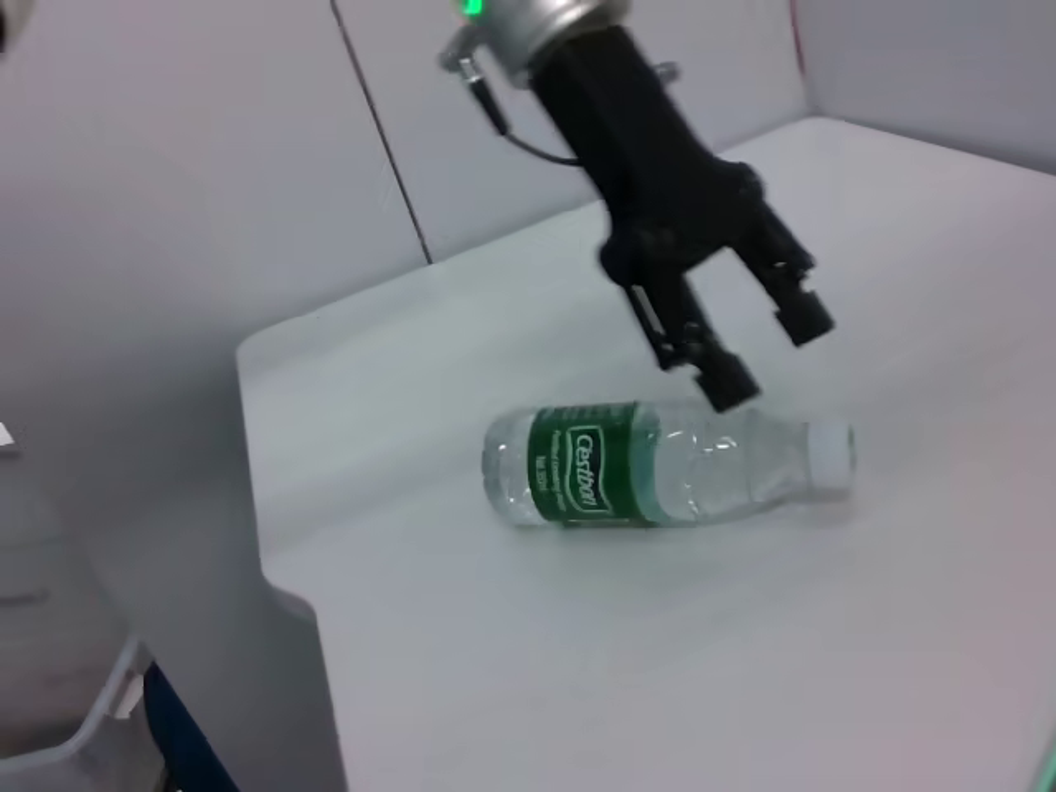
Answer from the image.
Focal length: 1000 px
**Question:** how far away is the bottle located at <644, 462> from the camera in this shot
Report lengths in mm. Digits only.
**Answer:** 463

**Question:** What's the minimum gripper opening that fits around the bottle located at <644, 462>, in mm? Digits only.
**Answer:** 58

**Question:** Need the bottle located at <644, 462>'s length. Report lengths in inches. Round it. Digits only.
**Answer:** 7

